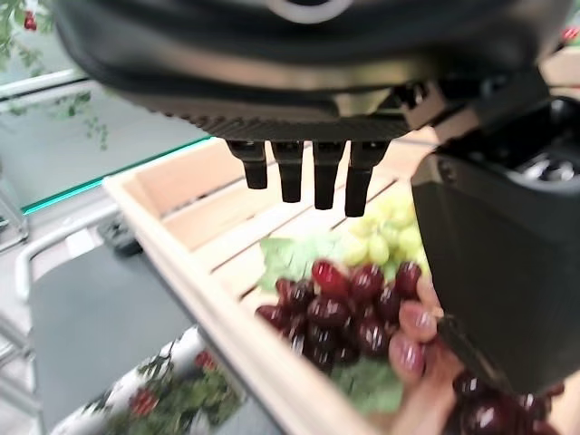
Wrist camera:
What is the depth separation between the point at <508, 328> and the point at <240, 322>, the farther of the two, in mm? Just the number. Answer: 73
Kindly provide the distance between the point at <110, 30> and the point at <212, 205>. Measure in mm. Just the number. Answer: 338
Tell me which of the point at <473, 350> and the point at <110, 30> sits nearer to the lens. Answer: point at <110, 30>
